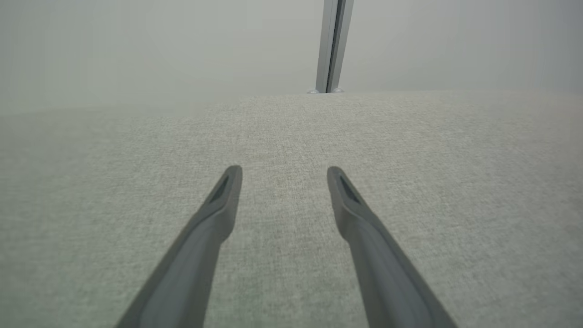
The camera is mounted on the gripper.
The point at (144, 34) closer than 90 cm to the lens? Yes.
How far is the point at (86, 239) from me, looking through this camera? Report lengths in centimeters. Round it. 12 cm.
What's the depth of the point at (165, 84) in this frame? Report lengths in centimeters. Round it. 54 cm.
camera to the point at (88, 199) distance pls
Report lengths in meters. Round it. 0.15 m.
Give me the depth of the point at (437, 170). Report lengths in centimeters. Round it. 17 cm.
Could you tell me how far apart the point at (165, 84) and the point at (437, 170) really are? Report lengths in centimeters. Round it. 59 cm.
